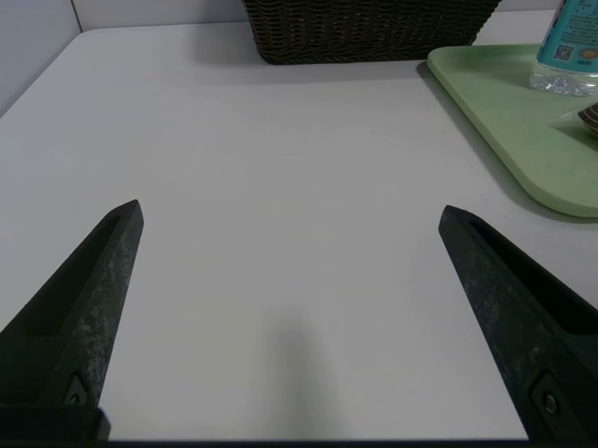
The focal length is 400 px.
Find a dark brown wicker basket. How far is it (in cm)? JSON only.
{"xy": [311, 32], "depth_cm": 40.9}
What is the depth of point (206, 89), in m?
0.406
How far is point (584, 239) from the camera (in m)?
0.234
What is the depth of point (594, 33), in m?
0.329
